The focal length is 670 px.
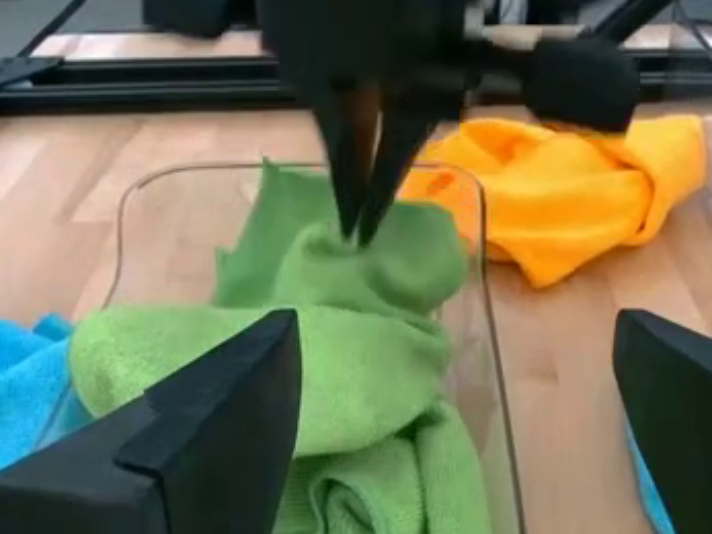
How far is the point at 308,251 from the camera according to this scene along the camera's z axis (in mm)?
304

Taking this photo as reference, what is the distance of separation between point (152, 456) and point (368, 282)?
0.795 ft

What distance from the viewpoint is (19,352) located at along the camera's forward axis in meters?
0.35

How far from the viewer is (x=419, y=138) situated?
10.21 inches

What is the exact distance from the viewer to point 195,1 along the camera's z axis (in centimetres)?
25.4

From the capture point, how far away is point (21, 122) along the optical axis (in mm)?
600

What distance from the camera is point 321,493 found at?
9.82 inches

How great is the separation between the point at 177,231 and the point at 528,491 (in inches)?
11.55

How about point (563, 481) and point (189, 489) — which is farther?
point (563, 481)

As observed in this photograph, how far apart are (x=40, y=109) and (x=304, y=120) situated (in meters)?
0.24

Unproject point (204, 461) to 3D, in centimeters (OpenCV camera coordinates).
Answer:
(-1.5, 2.0, 7.0)

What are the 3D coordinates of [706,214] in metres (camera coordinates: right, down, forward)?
(0.248, -0.037, 0.451)

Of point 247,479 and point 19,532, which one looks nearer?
point 19,532

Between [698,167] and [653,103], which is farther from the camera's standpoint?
[653,103]

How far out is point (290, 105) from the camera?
59.4 cm

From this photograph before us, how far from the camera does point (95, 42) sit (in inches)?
27.55

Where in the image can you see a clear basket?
(487, 344)

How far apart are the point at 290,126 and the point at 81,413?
0.34 m
